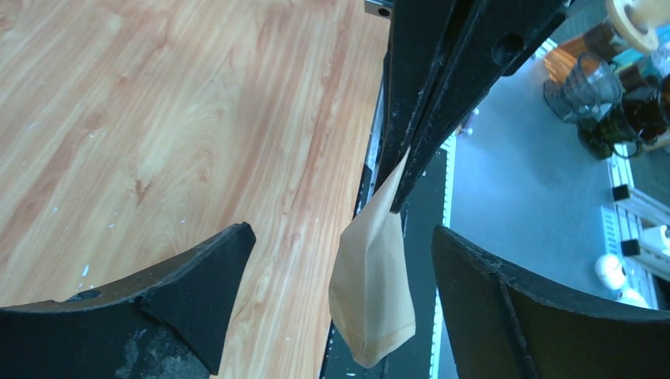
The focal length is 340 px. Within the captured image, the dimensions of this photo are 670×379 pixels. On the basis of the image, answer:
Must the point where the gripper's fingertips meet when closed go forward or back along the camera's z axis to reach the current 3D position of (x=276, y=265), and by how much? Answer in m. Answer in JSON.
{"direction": "forward", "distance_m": 0.178}

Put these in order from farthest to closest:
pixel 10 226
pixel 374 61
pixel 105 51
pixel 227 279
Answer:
pixel 374 61, pixel 105 51, pixel 10 226, pixel 227 279

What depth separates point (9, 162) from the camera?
0.859ft

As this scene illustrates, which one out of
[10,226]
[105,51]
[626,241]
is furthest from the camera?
[626,241]

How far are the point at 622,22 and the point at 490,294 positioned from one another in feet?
2.31

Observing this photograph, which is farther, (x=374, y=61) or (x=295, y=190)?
(x=374, y=61)

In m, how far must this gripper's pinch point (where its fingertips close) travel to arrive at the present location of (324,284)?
0.21

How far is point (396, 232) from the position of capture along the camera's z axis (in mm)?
155

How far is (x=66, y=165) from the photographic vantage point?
27.8 centimetres

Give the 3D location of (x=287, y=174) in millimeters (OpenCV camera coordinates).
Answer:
(-57, -19, 363)

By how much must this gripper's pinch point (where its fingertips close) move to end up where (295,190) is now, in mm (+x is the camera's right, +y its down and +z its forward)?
(-47, -19, 212)

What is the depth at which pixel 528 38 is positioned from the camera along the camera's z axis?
0.327ft

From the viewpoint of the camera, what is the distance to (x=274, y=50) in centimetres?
40.7

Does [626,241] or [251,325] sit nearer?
[251,325]

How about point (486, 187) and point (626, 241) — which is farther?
point (626, 241)

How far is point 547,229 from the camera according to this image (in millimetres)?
517

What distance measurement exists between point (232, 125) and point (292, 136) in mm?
65

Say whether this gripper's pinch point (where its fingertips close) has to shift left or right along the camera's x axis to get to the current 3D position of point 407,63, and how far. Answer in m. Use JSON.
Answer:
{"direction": "right", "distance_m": 0.024}

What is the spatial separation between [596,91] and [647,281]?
0.34 metres

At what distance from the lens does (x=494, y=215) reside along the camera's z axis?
1.561 feet

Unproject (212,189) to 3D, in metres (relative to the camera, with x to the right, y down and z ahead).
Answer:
(-0.122, -0.003, 0.324)

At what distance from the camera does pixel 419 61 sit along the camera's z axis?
0.371ft

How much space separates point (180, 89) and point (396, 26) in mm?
297

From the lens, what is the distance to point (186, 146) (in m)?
0.33

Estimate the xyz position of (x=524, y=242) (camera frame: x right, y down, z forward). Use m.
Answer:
(0.262, 0.071, 0.486)

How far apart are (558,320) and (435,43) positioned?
8.5 centimetres

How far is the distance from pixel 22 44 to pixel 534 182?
0.64m
